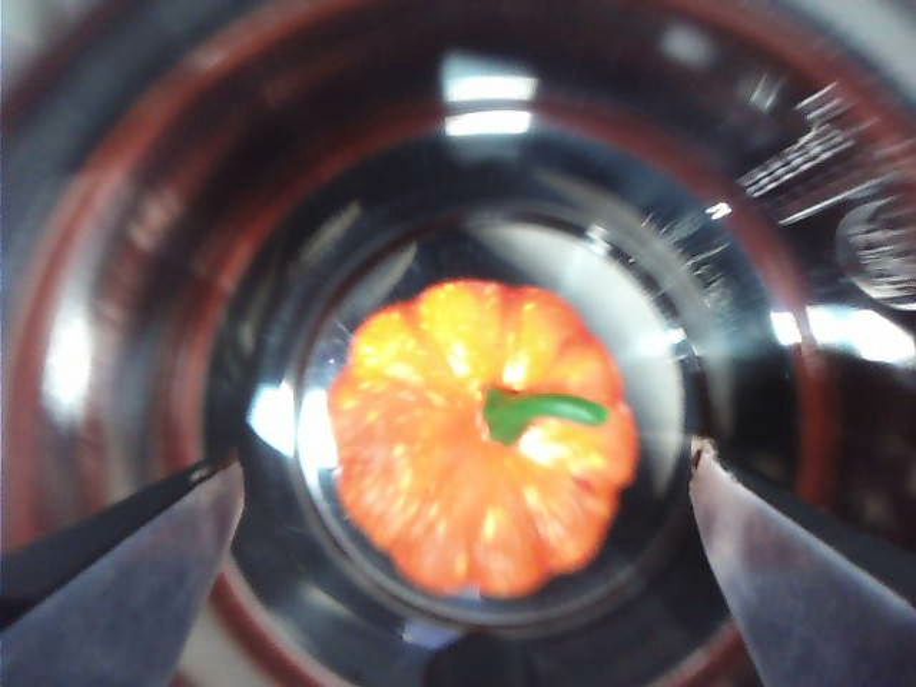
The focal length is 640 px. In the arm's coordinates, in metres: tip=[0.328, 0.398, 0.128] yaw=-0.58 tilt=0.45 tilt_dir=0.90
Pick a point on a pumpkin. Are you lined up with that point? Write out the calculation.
Pumpkin: at (481, 418)
Going straight down, the gripper lands at: (466, 461)
Error right in the picture ≈ 0.003 m
Error up in the picture ≈ 0.009 m
Picture right, in the arm's axes = (cos(yaw), sin(yaw)) = (cos(-0.58), sin(-0.58)) = (0.836, -0.548)
Picture up, in the arm's axes = (-sin(yaw), cos(yaw)) = (0.548, 0.836)
Move = error right × picture right + error up × picture up = 0.003 × (0.836, -0.548) + 0.009 × (0.548, 0.836) = (0.007, 0.006) m
Goal = tip + move = (0.328, 0.398) + (0.007, 0.006) = (0.335, 0.404) m
Length of the move = √(0.007² + 0.006²) = 0.009 m
Lined up (within 0.02 m)? 0.009 < 0.02, so yes
